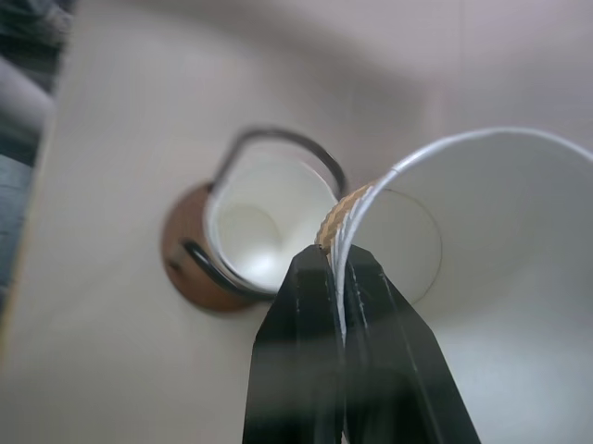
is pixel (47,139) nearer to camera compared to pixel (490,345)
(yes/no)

no

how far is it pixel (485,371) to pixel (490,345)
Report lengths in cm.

0.9

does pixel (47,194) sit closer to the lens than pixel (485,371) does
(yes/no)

no

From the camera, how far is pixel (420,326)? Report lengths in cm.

6.3

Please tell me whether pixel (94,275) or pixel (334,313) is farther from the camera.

pixel (94,275)

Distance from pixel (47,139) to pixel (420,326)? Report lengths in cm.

29.9

